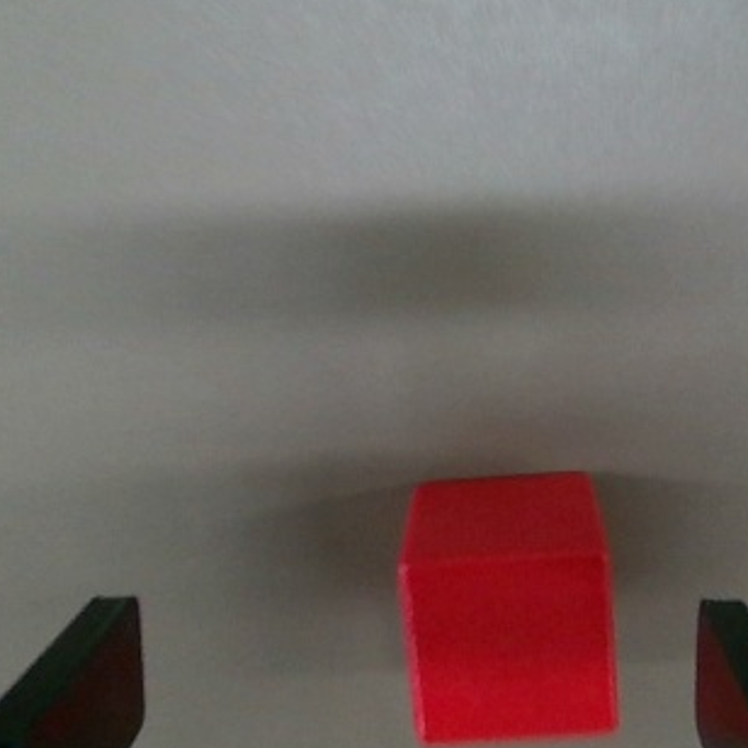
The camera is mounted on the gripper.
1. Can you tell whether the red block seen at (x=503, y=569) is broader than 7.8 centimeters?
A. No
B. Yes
A. No
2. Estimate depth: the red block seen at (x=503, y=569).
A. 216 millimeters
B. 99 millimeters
A. 216 millimeters
